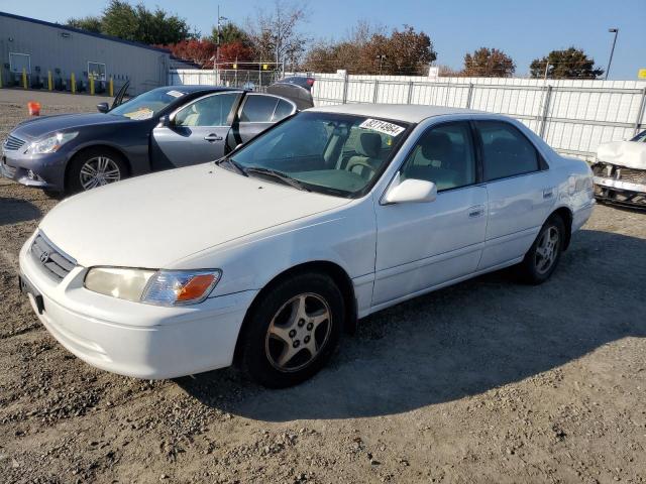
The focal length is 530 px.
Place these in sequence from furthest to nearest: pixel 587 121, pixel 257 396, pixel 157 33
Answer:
pixel 157 33 → pixel 587 121 → pixel 257 396

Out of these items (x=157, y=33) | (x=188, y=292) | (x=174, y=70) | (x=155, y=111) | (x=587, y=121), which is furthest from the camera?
(x=157, y=33)

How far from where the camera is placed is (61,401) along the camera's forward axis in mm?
2760

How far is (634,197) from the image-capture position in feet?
26.9

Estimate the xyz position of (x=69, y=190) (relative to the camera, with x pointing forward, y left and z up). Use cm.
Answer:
(616, 294, 60)

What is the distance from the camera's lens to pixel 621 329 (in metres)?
4.11

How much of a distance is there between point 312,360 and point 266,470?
0.79 m

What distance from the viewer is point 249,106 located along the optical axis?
7270 mm

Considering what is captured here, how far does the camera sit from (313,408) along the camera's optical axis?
112 inches

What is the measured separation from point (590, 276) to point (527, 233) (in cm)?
130

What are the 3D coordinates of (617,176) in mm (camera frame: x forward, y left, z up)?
(8414, -4653, 1030)

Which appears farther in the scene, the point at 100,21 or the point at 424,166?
the point at 100,21

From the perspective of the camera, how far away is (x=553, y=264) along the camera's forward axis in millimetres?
5012

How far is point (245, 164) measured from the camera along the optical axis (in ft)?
12.7

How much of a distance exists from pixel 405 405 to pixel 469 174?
1.80 m

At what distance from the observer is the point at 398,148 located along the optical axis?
3461mm

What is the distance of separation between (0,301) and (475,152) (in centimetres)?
362

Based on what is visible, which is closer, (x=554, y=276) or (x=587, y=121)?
(x=554, y=276)

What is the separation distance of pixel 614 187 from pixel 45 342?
8202mm

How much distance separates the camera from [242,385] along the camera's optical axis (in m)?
3.01

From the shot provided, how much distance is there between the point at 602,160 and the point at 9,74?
35.2m

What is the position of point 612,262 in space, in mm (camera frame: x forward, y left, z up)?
(5715, -3106, -222)

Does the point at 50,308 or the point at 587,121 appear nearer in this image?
the point at 50,308
